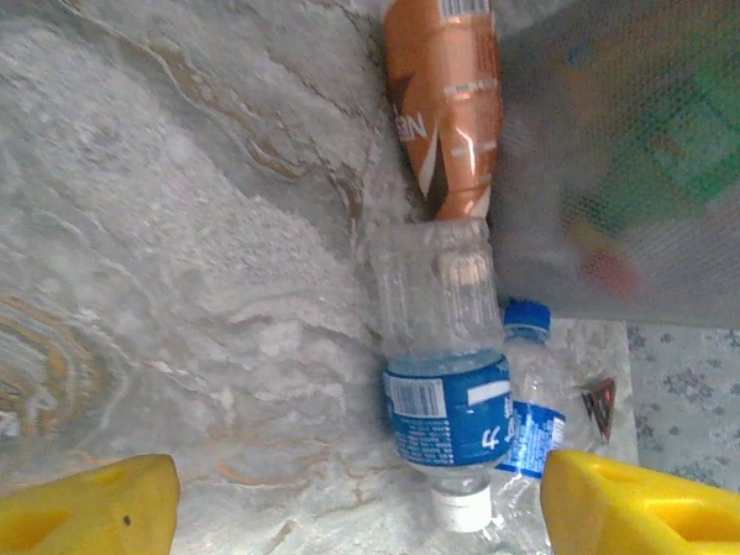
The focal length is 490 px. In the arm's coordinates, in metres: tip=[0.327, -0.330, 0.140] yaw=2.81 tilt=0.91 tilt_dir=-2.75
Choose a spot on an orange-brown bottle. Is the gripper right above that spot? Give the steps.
Orange-brown bottle: at (450, 111)
Going straight down, the gripper lands at: (134, 416)
Gap right in the picture ≈ 0.131 m
Gap up in the picture ≈ 0.145 m
Picture right, in the arm's axes = (cos(yaw), sin(yaw)) = (cos(2.81), sin(2.81)) = (-0.946, 0.326)
Picture up, in the arm's axes = (-sin(yaw), cos(yaw)) = (-0.326, -0.946)
Move = gap right × picture right + gap up × picture up = 0.131 × (-0.946, 0.326) + 0.145 × (-0.326, -0.946) = (-0.171, -0.094) m
New position = tip + move = (0.327, -0.330) + (-0.171, -0.094) = (0.156, -0.424) m
Distance to move = √((-0.171)² + (-0.094)²) = 0.195 m
Lined up (within 0.02 m)? 0.195 ≥ 0.02, so no
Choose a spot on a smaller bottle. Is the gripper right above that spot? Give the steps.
Smaller bottle: at (530, 433)
Going straight down, the gripper lands at: (134, 416)
Gap right in the picture ≈ 0.207 m
Gap up in the picture ≈ -0.024 m
Picture right, in the arm's axes = (cos(yaw), sin(yaw)) = (cos(2.81), sin(2.81)) = (-0.946, 0.326)
Picture up, in the arm's axes = (-sin(yaw), cos(yaw)) = (-0.326, -0.946)
Move = gap right × picture right + gap up × picture up = 0.207 × (-0.946, 0.326) + (-0.024) × (-0.326, -0.946) = (-0.188, 0.090) m
New position = tip + move = (0.327, -0.330) + (-0.188, 0.090) = (0.139, -0.240) m
Distance to move = √((-0.188)² + 0.090²) = 0.208 m
Lined up (within 0.02 m)? 0.208 ≥ 0.02, so no
